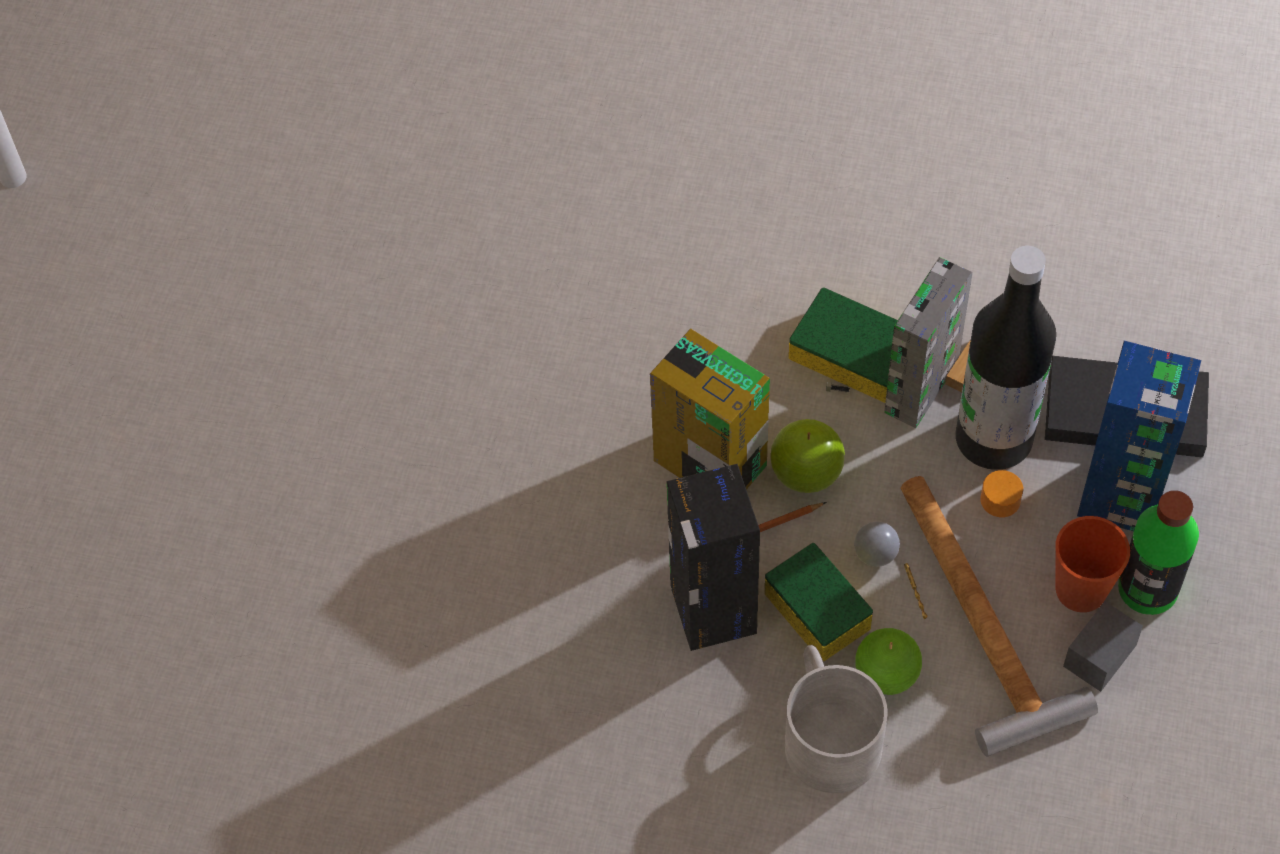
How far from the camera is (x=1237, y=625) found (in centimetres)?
224.5

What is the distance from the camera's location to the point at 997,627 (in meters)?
2.224

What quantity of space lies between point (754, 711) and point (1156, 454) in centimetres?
43.3

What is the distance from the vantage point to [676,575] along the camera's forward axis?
7.248 feet

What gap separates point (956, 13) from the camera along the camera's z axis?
2.632 metres

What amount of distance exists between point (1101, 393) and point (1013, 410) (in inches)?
5.95

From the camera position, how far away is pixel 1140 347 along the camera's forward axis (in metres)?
2.158

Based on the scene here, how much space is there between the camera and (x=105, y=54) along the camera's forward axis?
2.636m

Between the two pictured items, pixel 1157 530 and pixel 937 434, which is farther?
pixel 937 434

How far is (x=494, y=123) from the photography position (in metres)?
2.572

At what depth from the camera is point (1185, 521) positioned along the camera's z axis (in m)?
2.129

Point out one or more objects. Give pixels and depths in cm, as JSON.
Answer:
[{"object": "box", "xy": [1138, 433], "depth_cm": 215.4}, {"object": "bottle", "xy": [1007, 369], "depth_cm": 218.3}]

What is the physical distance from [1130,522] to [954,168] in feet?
1.487

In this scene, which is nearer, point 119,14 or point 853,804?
point 853,804

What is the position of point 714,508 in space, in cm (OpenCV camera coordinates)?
(6.5, 7.1, 209.2)

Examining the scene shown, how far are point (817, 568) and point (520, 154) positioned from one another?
1.953 feet

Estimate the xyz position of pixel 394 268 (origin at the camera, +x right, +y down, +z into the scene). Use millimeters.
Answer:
(-252, -163, 2479)

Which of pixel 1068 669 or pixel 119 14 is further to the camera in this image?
pixel 119 14
